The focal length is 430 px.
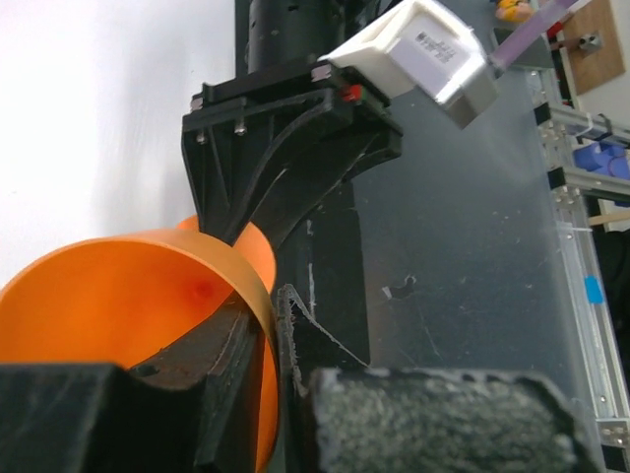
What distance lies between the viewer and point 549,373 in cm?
60.6

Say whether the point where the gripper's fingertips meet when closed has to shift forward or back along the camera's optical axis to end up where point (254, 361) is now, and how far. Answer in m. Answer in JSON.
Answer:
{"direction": "back", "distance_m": 0.053}

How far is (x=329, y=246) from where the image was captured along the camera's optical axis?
49.1cm

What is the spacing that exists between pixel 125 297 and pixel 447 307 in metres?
0.466

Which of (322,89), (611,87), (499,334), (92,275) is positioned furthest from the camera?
(611,87)

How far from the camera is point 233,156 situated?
23.5 cm

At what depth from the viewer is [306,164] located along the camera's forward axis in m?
0.266

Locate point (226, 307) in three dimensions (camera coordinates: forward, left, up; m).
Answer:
(0.114, 0.024, -0.019)

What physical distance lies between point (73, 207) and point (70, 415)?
404mm

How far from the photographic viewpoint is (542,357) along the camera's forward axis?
0.610 meters

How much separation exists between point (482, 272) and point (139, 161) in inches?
18.15

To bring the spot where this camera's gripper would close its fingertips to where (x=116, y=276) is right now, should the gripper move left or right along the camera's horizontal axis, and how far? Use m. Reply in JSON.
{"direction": "left", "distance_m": 0.057}

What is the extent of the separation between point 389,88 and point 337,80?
0.110ft

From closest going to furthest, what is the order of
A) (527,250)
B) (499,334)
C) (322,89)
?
(322,89)
(499,334)
(527,250)

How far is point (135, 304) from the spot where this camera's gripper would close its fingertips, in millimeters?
57

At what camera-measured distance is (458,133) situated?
2.149ft

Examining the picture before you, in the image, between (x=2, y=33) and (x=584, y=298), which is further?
(x=584, y=298)

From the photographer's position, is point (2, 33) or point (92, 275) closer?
point (92, 275)

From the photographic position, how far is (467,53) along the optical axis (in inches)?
7.10

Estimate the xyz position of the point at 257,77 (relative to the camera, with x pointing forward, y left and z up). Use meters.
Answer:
(0.222, 0.030, 0.083)

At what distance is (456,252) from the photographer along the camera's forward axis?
1.921 ft

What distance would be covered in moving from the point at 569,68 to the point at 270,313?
2.747 metres

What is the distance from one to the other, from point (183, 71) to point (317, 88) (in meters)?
0.315

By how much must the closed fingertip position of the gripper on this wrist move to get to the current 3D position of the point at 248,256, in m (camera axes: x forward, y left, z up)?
(0.115, 0.026, 0.006)

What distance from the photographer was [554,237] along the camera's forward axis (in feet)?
2.280

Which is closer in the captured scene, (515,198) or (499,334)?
(499,334)

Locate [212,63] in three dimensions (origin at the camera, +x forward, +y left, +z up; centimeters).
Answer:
(48.7, 12.0, 20.0)
